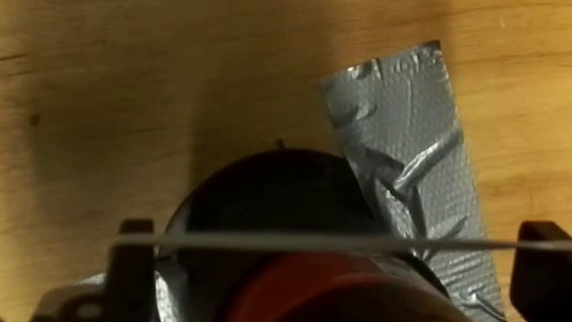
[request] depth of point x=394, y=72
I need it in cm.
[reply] I'd say 26.7 cm.
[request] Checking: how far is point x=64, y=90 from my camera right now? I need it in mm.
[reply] I'd estimate 243 mm.
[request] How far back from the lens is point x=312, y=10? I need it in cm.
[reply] It's about 25.6 cm away.
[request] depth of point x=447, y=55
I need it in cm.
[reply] Estimated at 27.0 cm.
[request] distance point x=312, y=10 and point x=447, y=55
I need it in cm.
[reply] Approximately 5.6 cm.
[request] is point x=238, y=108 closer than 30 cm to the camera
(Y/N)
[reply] Y
